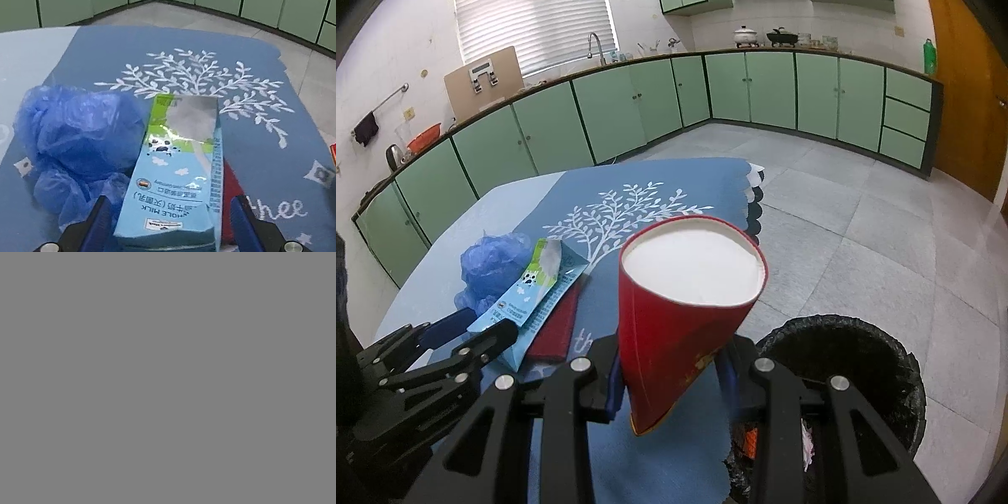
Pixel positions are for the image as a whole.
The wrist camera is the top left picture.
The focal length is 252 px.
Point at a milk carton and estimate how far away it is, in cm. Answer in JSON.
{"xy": [174, 179], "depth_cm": 14.7}
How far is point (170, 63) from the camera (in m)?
0.296
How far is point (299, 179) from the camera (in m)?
0.179
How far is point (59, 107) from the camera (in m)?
0.131
